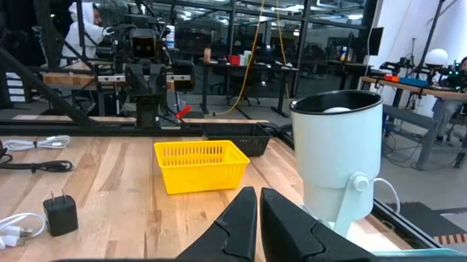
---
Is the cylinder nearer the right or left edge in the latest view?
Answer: right
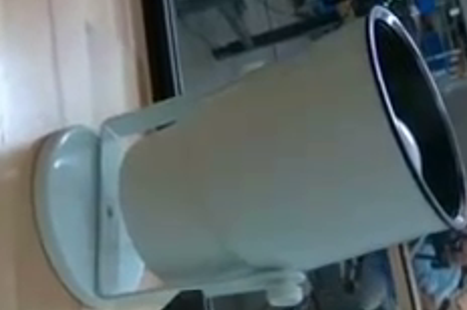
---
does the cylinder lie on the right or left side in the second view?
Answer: right
